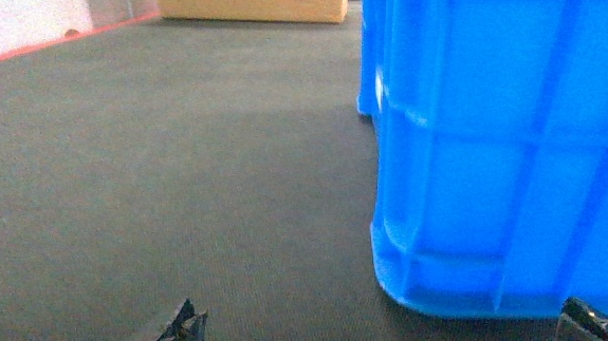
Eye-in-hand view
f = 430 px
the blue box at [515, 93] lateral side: Right.
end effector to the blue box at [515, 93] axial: 7 cm.
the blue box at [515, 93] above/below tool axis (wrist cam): Up by 3 cm.
